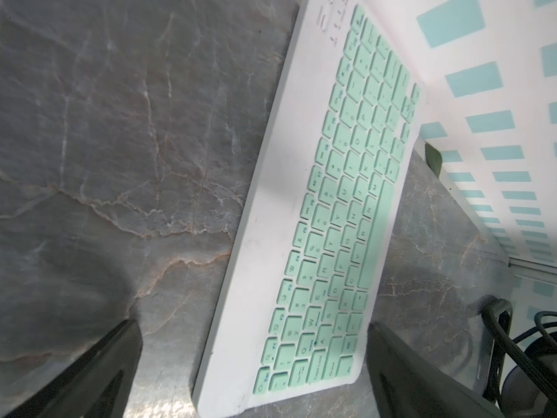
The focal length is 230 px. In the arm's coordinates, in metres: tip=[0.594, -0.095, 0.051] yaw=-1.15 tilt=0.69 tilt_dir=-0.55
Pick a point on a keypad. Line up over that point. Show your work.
Keypad: pixel (330, 234)
Going straight down, the gripper lands at: (215, 300)
Gap right in the picture ≈ 0.085 m
Gap up in the picture ≈ 0.022 m
Picture right, in the arm's axes = (cos(yaw), sin(yaw)) = (cos(-1.15), sin(-1.15)) = (0.408, -0.913)
Picture up, in the arm's axes = (-sin(yaw), cos(yaw)) = (0.913, 0.408)
Move = gap right * picture right + gap up * picture up = 0.085 * (0.408, -0.913) + 0.022 * (0.913, 0.408) = (0.055, -0.069) m
New position = tip + move = (0.594, -0.095) + (0.055, -0.069) = (0.649, -0.164) m
Length of the move = sqrt(0.055^2 + (-0.069)^2) = 0.088 m
Lined up before moving (within 0.02 m)? 0.088 >= 0.02, so no
